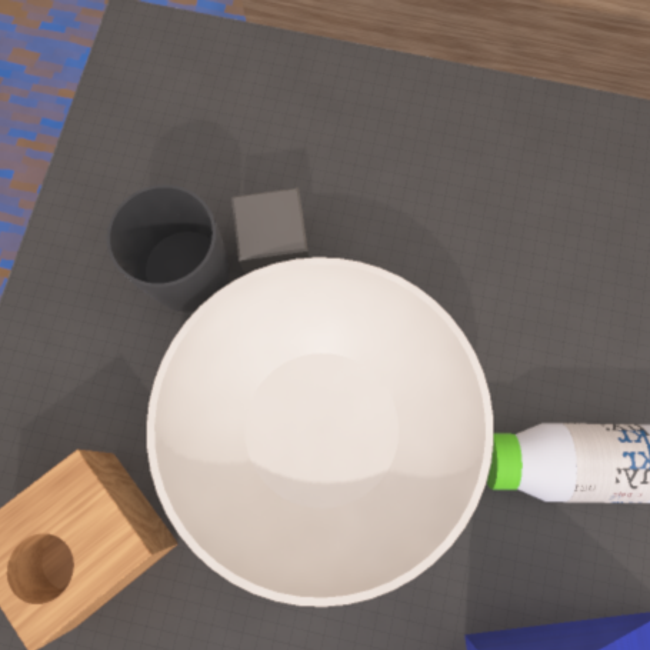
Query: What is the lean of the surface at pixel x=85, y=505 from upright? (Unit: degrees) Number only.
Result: 90
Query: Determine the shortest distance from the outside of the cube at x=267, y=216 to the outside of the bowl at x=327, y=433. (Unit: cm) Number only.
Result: 1.2
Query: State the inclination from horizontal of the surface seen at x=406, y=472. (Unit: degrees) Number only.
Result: 38
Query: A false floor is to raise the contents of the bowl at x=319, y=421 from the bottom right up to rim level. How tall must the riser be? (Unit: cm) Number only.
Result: 4.7
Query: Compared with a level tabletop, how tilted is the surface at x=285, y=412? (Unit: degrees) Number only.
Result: 0
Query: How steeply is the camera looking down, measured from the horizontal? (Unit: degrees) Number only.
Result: 76
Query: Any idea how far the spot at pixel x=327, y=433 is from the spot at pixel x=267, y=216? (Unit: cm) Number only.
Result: 13.0
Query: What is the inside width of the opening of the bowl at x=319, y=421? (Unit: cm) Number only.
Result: 16.8
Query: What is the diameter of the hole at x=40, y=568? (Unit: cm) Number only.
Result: 3.3
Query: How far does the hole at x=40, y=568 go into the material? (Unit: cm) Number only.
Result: 3.6
